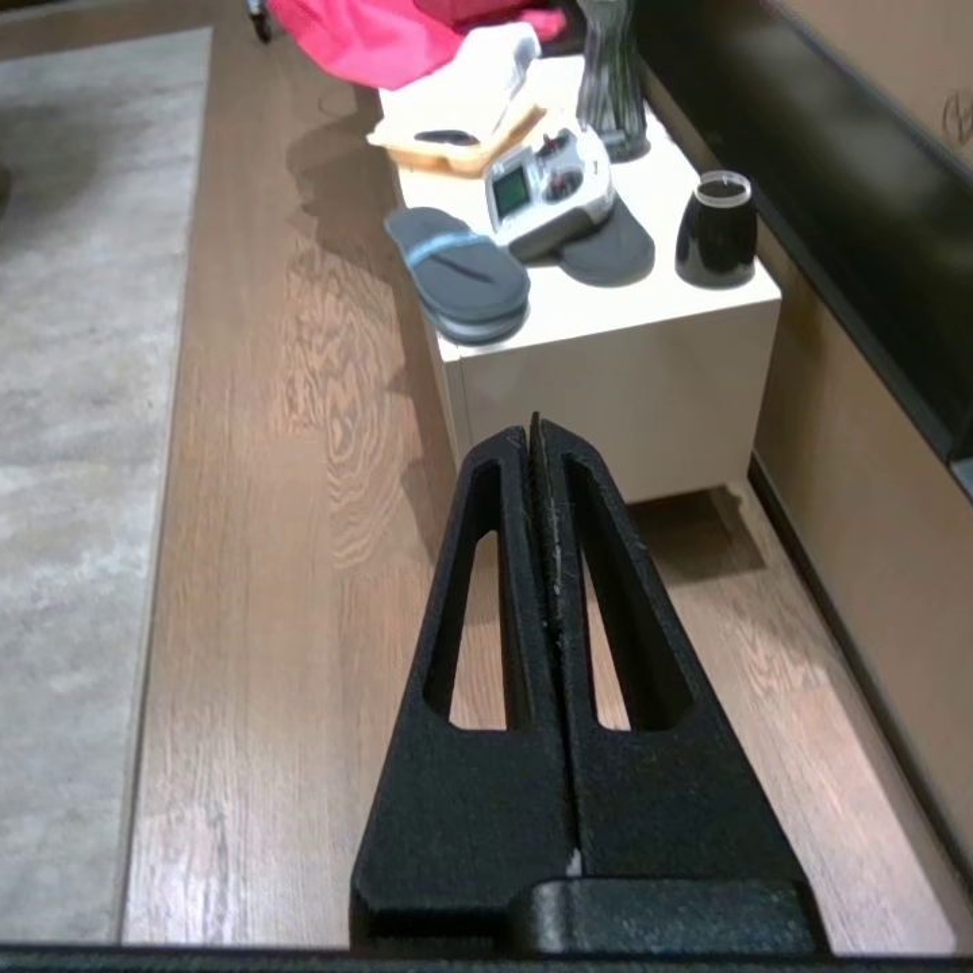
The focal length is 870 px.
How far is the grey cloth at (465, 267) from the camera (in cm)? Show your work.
True span ≈ 10.9 cm
Edges: (418, 290), (502, 250)
Span in pixels = √((502 − 418)² + (290 − 250)²) = 93 px
Distance from the camera = focal length × true span ÷ span in pixels = 870 × 10.9 ÷ 93 = 102.0 cm
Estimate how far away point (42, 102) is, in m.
2.539
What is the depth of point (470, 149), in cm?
116.4
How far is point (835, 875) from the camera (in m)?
0.903
